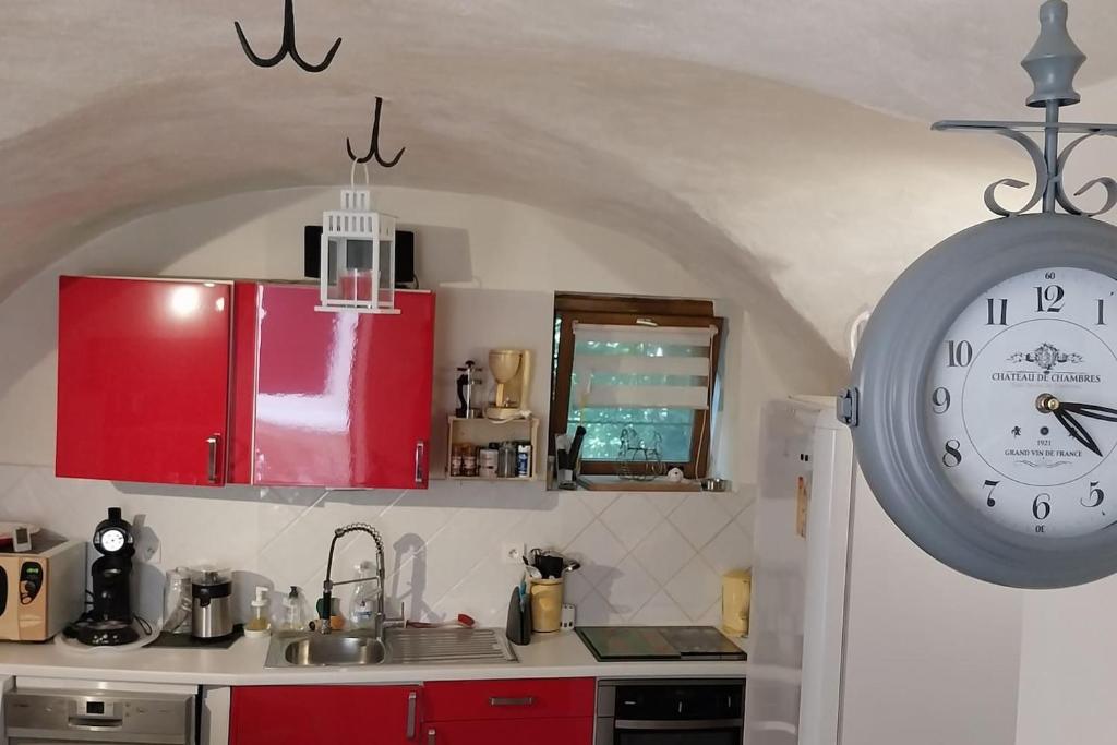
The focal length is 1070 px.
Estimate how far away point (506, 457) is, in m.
3.936
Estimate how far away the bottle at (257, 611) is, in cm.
379.1
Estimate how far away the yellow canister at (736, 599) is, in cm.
404.5
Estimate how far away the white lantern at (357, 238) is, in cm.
247.7
